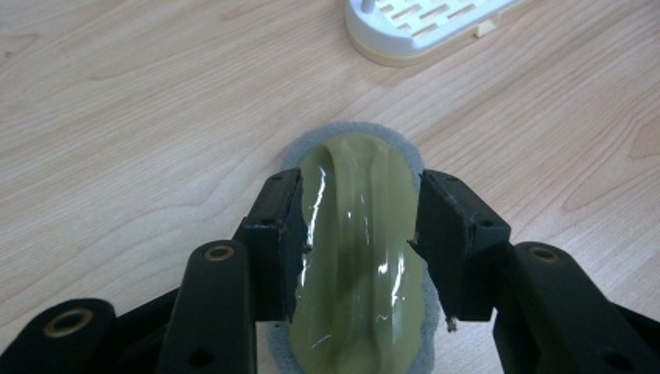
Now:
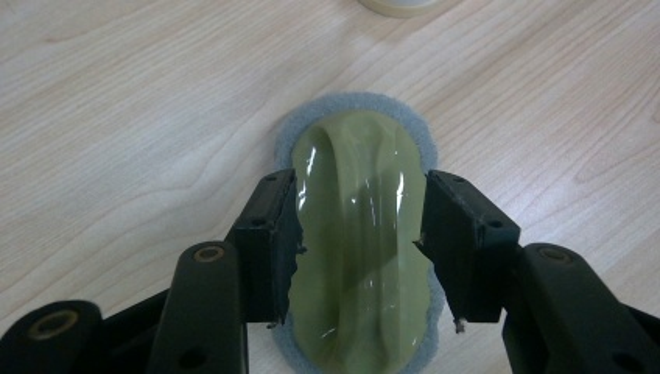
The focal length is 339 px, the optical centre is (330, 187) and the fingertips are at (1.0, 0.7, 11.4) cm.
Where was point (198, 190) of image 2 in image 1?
[207, 208]
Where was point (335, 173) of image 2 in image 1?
[334, 188]
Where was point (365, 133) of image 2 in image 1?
[362, 150]
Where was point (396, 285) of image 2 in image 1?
[389, 294]
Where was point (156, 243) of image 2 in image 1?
[163, 256]
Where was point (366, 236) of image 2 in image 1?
[360, 246]
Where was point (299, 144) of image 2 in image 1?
[303, 163]
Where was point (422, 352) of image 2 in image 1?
[418, 369]
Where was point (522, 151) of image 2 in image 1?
[509, 182]
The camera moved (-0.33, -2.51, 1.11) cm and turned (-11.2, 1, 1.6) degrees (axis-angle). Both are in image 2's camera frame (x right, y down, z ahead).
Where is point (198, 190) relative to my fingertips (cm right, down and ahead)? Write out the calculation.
In image 1: (207, 208)
Lens distortion: small
With the camera's turn undone = (207, 208) rotated by (11.2, -1, -1.6) degrees = (199, 145)
Shift in y = 145 - 190 = -45 px
Pixels from centre = 145 - 187 = -42 px
Depth = (focal length × move down - pixels from centre × move ahead) / shift = (339 × (-2.51) - (-42) × 1.11) / (-45) = (-850.89 - (-46.62)) / (-45) = -804.27 / (-45) = 17.9 cm
Right of the camera = (x - centre x) × depth / focal length = (198 - 330) × 17.9 / 339 = -7.0 cm
Down from the camera = (y - centre y) × depth / focal length = (190 - 187) × 17.9 / 339 = 0.2 cm
From the fingertips = (right, down, depth) - fingertips = (-7.0, 0.2, 17.9) - (1.0, 0.7, 11.4) = (-8.0, -0.5, 6.5) cm
Between the fingers? no
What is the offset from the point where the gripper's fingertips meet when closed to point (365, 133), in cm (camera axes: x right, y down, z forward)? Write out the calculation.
In image 1: (362, 150)
Lens distortion: small
With the camera's turn undone = (362, 150) rotated by (11.2, -1, -1.6) degrees = (355, 80)
Shift in y = 80 - 133 = -53 px
Pixels from centre = 80 - 187 = -107 px
Depth = (focal length × move down - pixels from centre × move ahead) / shift = (339 × (-2.51) - (-107) × 1.11) / (-53) = (-850.89 - (-118.77)) / (-53) = -732.12 / (-53) = 13.8 cm
Right of the camera = (x - centre x) × depth / focal length = (365 - 330) × 13.8 / 339 = 1.4 cm
Down from the camera = (y - centre y) × depth / focal length = (133 - 187) × 13.8 / 339 = -2.2 cm
From the fingertips = (right, down, depth) - fingertips = (1.4, -2.2, 13.8) - (1.0, 0.7, 11.4) = (0.4, -2.9, 2.4) cm
Between the fingers? no
